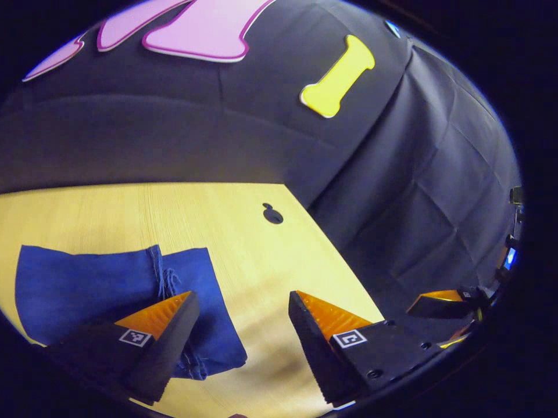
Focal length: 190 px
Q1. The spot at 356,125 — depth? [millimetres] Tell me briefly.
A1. It's about 494 millimeters away.

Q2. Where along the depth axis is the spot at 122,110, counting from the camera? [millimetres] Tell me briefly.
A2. 161 millimeters from the camera.

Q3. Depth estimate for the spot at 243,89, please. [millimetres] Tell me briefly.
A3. The camera is 245 millimeters from the spot at 243,89.

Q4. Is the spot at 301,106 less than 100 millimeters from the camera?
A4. no

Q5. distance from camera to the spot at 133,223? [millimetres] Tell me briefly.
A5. The spot at 133,223 sits about 258 millimeters away.

